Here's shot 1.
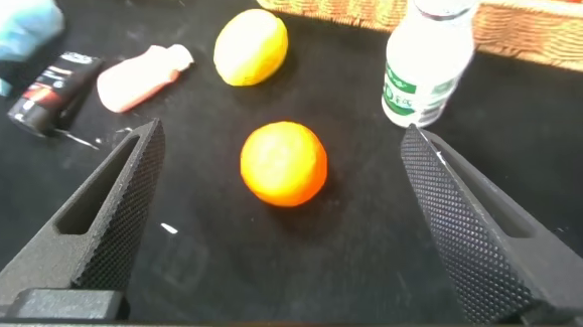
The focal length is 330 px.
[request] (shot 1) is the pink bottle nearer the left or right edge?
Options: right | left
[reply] left
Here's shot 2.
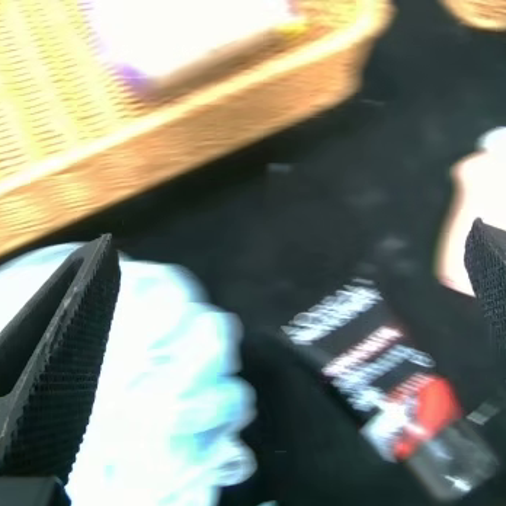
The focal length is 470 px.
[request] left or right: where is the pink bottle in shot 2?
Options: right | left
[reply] right
